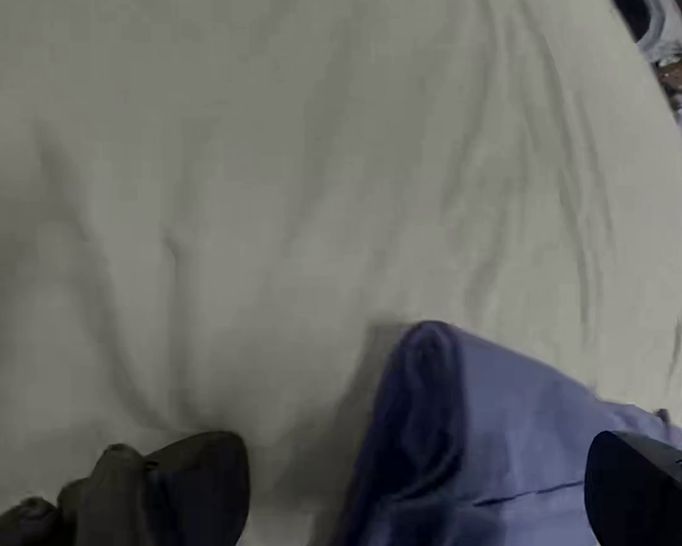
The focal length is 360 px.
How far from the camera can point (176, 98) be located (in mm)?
91

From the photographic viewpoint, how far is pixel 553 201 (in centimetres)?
19.2

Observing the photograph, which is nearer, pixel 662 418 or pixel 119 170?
pixel 119 170

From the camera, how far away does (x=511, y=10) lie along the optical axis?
0.643 feet

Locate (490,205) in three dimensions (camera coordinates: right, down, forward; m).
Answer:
(0.069, -0.032, 0.157)

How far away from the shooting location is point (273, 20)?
106 millimetres

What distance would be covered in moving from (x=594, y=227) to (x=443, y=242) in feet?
0.585

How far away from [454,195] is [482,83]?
7.5 centimetres

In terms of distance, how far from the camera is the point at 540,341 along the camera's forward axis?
174 mm

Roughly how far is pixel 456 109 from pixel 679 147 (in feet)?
3.779

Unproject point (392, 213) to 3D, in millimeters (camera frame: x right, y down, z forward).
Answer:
(18, -21, 128)

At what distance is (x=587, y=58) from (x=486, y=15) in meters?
0.226

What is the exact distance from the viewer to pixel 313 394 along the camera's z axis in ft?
0.356

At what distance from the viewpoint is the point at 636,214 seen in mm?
314

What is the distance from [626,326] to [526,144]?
0.726 ft

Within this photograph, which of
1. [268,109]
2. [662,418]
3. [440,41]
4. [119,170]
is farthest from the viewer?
[662,418]

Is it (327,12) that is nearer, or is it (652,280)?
(327,12)

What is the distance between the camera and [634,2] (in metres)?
0.810

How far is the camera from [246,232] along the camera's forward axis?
0.101 meters

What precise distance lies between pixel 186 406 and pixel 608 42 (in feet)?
2.208

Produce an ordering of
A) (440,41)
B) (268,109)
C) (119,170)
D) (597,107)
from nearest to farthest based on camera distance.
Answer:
(119,170) < (268,109) < (440,41) < (597,107)

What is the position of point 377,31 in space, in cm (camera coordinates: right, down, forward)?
(1.1, -10.1, 12.9)
